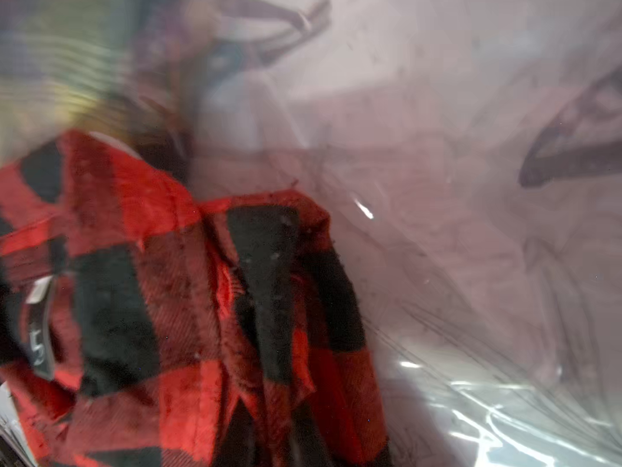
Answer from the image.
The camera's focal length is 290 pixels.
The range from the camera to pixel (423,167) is 10 cm.
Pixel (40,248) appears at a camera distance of 11 cm.
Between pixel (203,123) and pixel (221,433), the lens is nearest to pixel (221,433).
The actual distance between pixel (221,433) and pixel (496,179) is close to 11 cm.
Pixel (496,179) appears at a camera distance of 10 cm.
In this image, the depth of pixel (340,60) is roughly 11 cm.
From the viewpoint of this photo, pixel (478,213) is 10 cm away.
